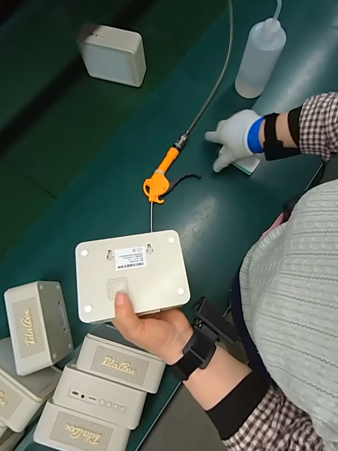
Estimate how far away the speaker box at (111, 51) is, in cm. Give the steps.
Edges: (78, 45), (145, 61)
Real size ≈ 16.4 cm
Apparent size = √((145 − 78)² + (61 − 45)²) = 69 px
Focal length ≈ 260 px
Distance = focal length × real size ÷ apparent size = 260 × 16.4 ÷ 69 = 61.8 cm
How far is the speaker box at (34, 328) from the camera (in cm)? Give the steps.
Edges: (29, 282), (46, 367)
Real size ≈ 15.3 cm
Apparent size = √((46 − 29)² + (367 − 282)²) = 87 px
Distance = focal length × real size ÷ apparent size = 260 × 15.3 ÷ 87 = 45.7 cm
